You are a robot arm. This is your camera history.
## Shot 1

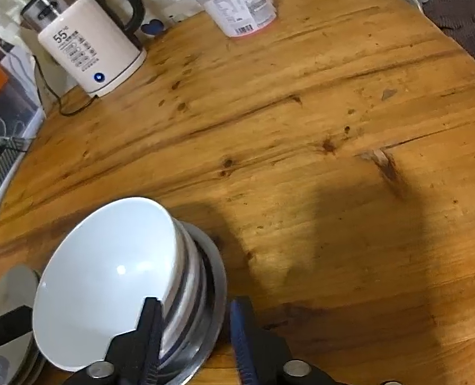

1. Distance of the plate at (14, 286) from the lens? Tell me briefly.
It's about 11.3 inches away.
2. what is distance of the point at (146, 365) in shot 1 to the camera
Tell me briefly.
It's about 3.0 inches away.
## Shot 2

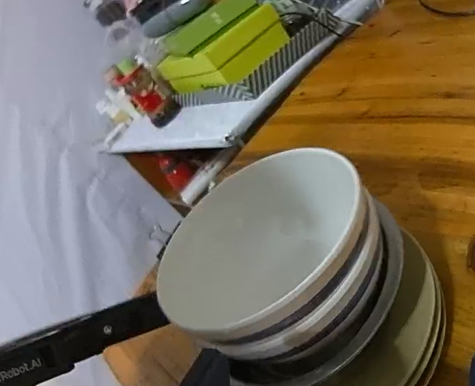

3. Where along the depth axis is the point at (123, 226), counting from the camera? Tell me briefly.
Approximately 48.4 inches.
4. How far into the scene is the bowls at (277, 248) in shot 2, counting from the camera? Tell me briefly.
I'd estimate 8.1 inches.
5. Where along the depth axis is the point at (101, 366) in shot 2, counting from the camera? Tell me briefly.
Roughly 47.7 inches.
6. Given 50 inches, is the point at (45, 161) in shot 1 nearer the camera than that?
yes
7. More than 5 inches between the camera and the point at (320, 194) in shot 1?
yes
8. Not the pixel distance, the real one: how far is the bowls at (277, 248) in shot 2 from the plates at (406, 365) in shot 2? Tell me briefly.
Close to 3.5 inches.
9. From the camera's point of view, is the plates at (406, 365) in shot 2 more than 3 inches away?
yes
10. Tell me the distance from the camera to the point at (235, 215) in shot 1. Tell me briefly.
Close to 9.9 inches.
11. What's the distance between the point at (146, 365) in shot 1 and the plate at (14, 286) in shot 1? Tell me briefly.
Close to 12.3 inches.
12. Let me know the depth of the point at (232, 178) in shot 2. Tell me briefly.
Estimated at 9.1 inches.
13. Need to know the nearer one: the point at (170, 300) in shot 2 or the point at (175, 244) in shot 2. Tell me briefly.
That's the point at (170, 300) in shot 2.
